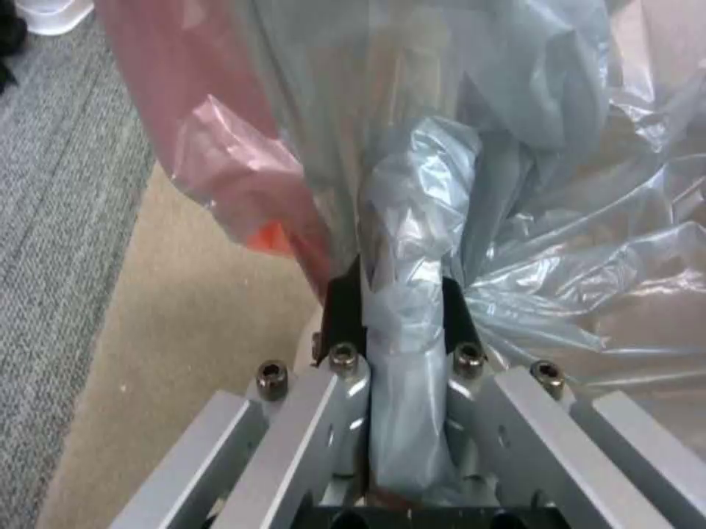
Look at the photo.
Could you work out the distance between pixel (x=293, y=435) and pixel (x=56, y=478)? Give it in centimeters. Digits only.
Answer: 35.8
Is pixel (x=116, y=344) or is pixel (x=115, y=483) the farther one from the camera?
Answer: pixel (x=116, y=344)
Depth to pixel (x=101, y=366), please. Give it in centimeters. Digits only.
Answer: 35.1
